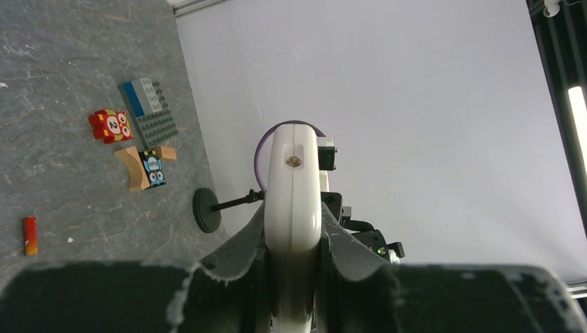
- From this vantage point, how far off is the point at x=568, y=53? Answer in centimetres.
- 200.3 centimetres.
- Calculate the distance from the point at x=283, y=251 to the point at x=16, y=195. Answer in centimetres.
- 40.5 centimetres.
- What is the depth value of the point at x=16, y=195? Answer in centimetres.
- 33.9 centimetres.
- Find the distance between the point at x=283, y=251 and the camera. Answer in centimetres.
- 8.9 centimetres.
